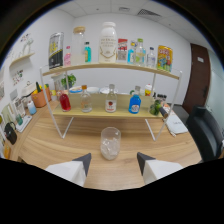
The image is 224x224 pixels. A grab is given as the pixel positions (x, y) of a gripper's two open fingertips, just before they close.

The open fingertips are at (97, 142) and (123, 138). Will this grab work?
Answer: Yes

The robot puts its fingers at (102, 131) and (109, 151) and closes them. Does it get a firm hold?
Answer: No

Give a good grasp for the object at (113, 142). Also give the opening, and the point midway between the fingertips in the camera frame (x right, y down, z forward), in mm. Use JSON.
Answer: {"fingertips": [[98, 139], [123, 140]], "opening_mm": 84, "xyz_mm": [-4, 90, 277]}

